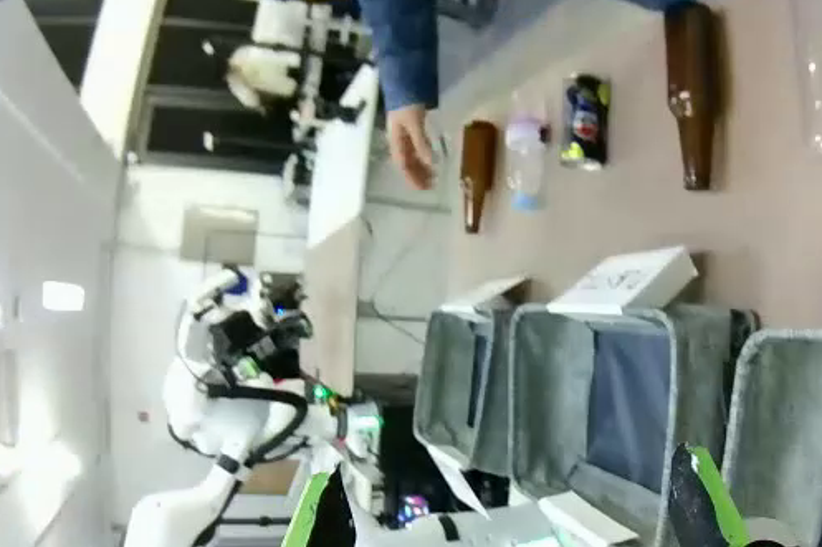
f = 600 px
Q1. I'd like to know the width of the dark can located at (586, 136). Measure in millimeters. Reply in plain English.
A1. Around 53mm, I'd say.

